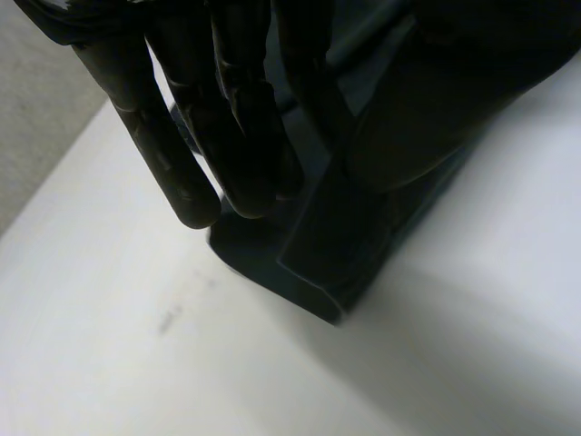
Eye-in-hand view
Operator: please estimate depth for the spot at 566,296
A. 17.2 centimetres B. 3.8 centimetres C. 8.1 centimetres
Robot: A
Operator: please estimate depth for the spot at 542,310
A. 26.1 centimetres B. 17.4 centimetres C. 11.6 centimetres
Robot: B
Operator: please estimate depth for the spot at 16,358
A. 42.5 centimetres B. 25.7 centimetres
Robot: A
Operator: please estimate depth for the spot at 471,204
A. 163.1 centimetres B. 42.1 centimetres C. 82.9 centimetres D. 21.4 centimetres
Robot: D
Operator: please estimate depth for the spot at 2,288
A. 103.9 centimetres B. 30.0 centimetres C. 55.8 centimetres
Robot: C
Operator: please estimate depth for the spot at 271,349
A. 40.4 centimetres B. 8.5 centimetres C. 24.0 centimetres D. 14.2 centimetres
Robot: C
